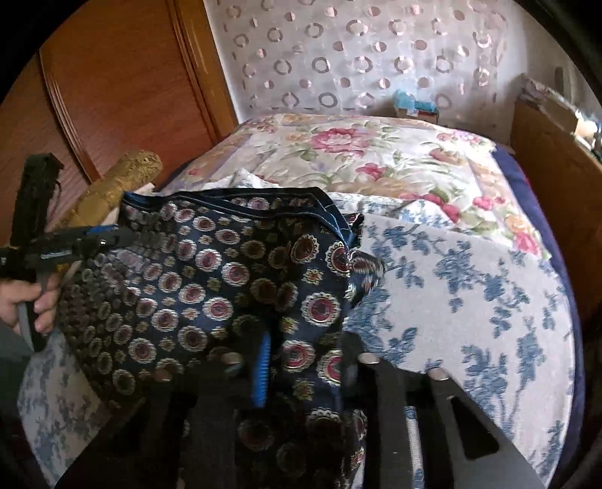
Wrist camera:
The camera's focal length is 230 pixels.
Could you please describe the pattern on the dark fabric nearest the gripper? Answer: It has rows of round, pale-edged medallions, some with red centres.
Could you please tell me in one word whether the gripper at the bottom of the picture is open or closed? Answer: Open
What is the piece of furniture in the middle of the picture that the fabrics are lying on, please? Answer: A bed
Who's farther from the camera here, the pink-flowered quilt at (x=369, y=158) or the spot at pixel (x=342, y=119)? Answer: The spot at pixel (x=342, y=119) is further away.
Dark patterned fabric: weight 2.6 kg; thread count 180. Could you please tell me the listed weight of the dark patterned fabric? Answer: 2.6 kg
